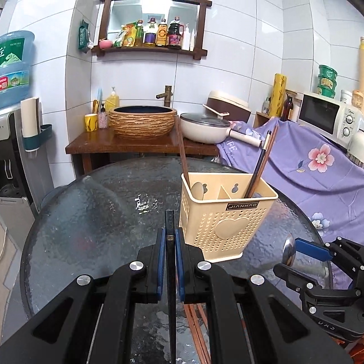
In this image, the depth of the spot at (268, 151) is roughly 27.9 centimeters.
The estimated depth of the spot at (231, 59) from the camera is 100.8 centimeters.
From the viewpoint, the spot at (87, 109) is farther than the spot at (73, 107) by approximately 22.5 centimeters.
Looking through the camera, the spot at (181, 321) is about 19.6 centimeters away.
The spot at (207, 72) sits 104.7 centimeters from the camera.
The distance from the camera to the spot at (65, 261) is 24.4 centimeters.
